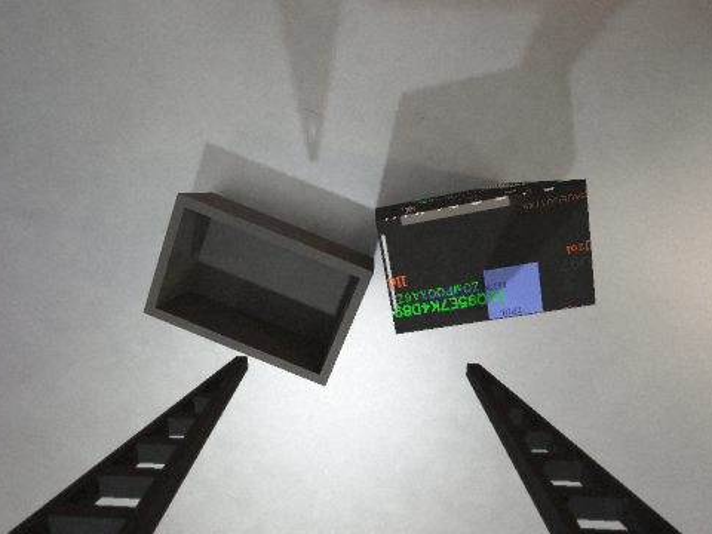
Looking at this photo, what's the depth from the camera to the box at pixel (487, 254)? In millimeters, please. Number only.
148

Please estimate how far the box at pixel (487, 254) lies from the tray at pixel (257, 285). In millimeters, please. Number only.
147

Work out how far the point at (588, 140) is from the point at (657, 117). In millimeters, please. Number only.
36

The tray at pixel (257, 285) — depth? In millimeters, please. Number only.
242

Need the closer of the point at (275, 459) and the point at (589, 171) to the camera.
point at (589, 171)

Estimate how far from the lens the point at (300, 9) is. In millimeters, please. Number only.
212

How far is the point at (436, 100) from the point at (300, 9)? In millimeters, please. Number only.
91

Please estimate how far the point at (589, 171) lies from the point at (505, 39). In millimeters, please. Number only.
86

